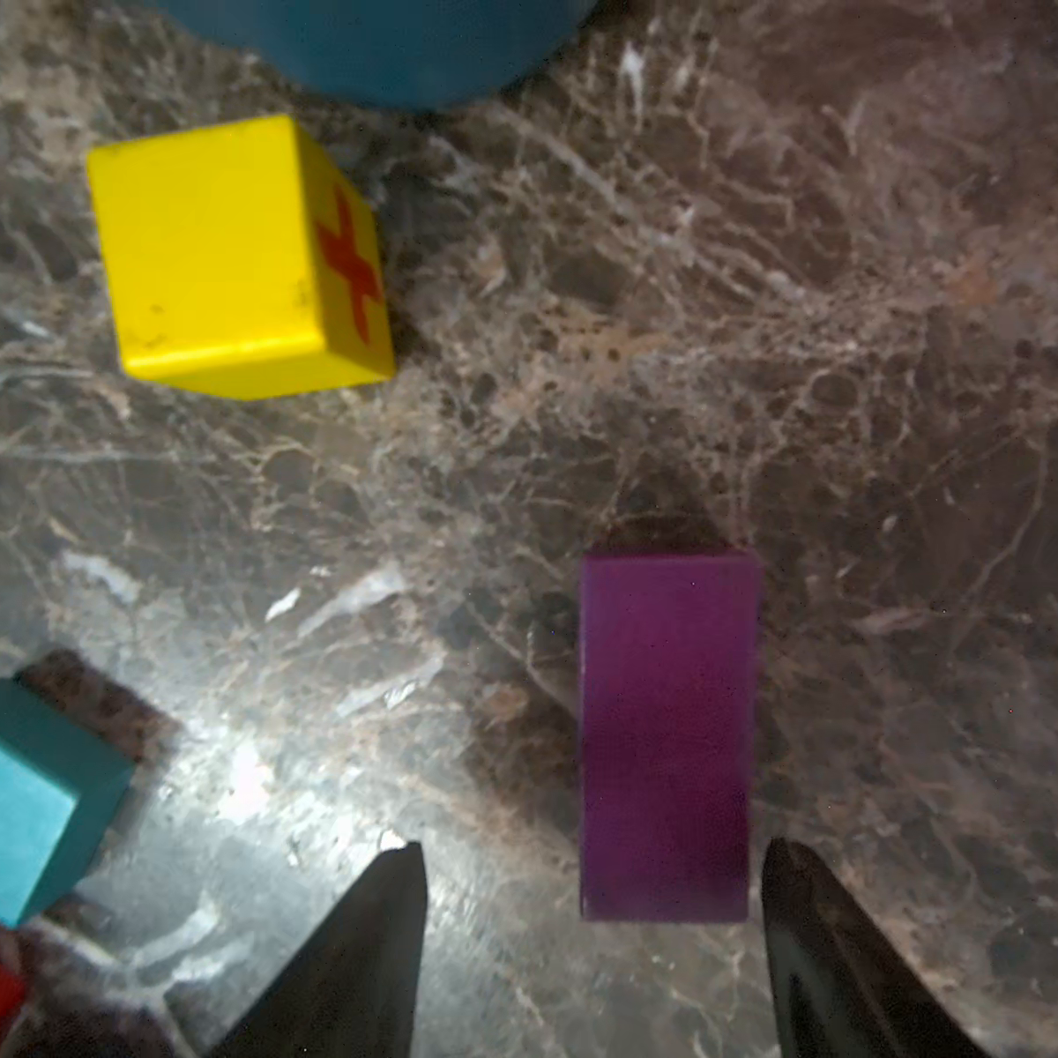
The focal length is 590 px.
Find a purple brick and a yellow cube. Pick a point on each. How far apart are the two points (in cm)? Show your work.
Purple brick: at (665, 607), depth ≈ 9.7 cm
Yellow cube: at (235, 226), depth ≈ 7.9 cm
Offset in the image plane ≈ 7.7 cm
Depth offset = 9.7 − 7.9 = 1.8 cm
Straight-line distance = √(offset in the image plane² + depth offset²) = √(7.7² + 1.8²) = 7.9 cm
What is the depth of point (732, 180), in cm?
10.4
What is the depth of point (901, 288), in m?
0.105
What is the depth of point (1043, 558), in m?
0.108
